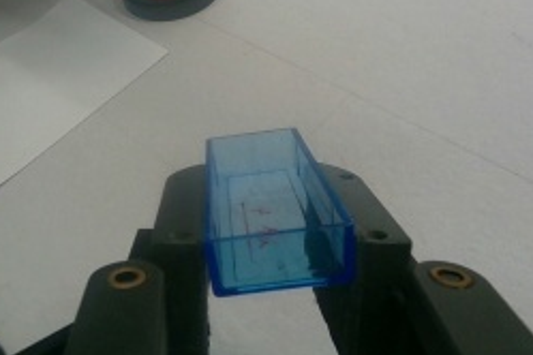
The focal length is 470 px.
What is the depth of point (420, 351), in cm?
6.7
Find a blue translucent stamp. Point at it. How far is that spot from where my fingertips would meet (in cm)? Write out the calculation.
Where the fingertips would meet: pixel (254, 203), depth ≈ 11.2 cm
Blue translucent stamp: pixel (272, 257), depth ≈ 7.8 cm
Ahead = object depth - fingertip depth = 7.8 - 11.2 = -3.4 cm
Right of the fingertips ≈ 0.1 cm
Down from the fingertips ≈ 0.7 cm
Straight-line distance = sqrt(ahead^2 + right^2 + down^2) = sqrt((-3.4)^2 + 0.1^2 + 0.7^2) = 3.5 cm
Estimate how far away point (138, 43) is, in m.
0.287
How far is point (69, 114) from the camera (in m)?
0.260
